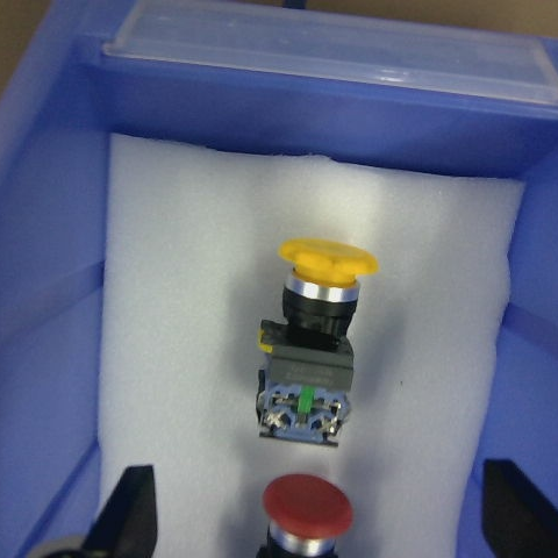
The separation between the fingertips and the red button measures 7.3cm.
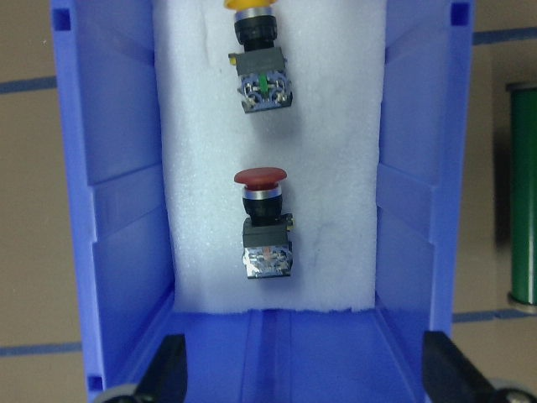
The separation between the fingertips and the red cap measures 13.3cm.
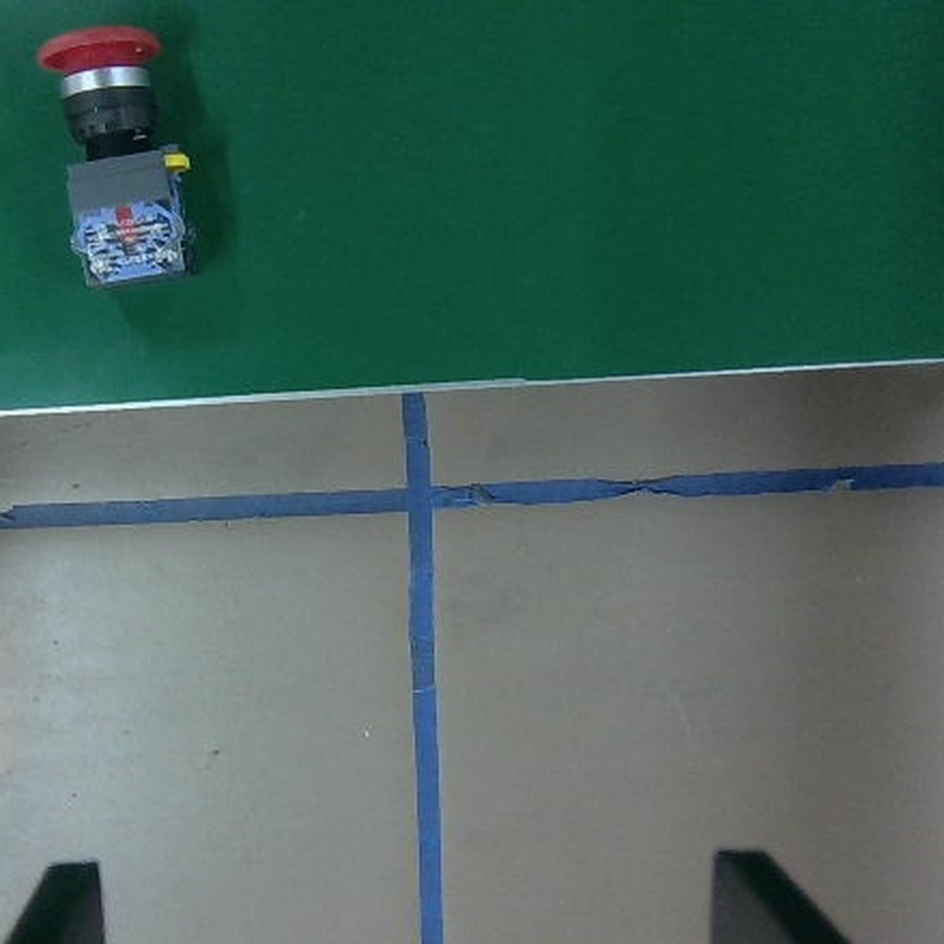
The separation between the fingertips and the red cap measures 26.8cm.
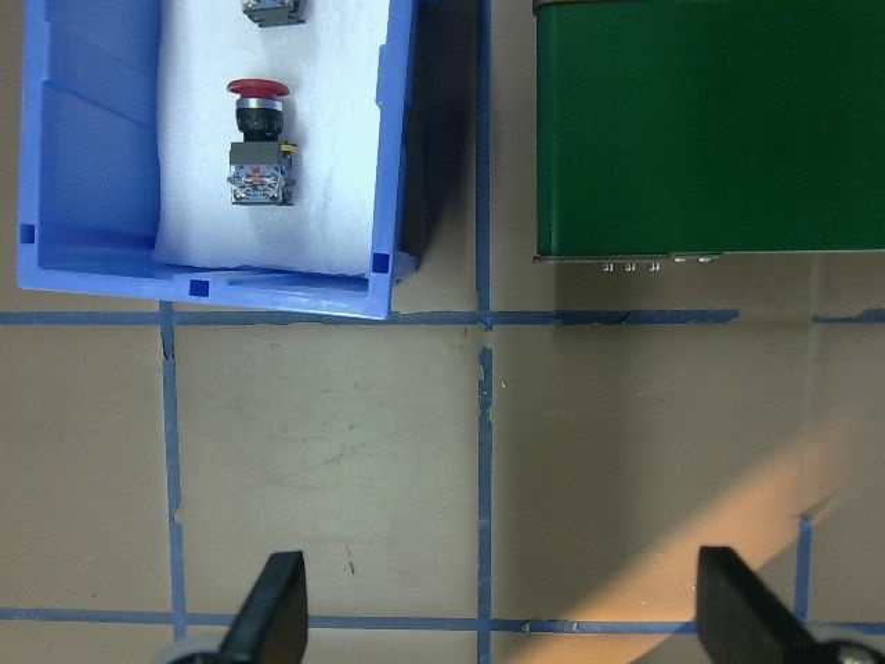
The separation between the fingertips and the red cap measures 35.1cm.
